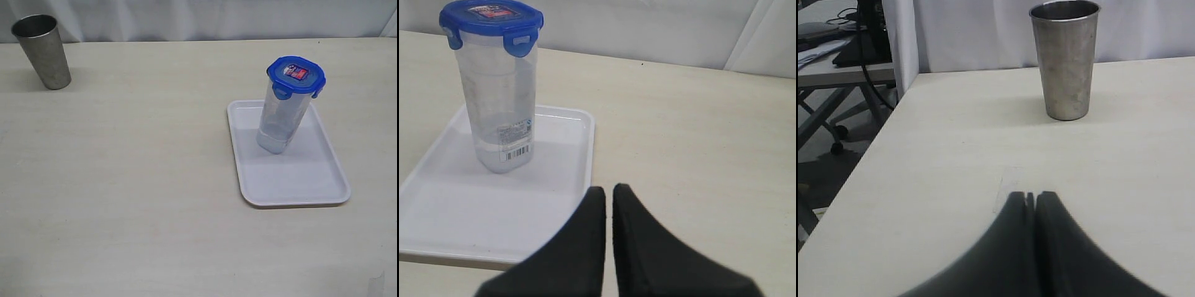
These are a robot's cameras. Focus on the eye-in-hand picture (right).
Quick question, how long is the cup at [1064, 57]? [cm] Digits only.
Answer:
15.9
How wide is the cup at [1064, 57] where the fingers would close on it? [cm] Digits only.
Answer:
7.2
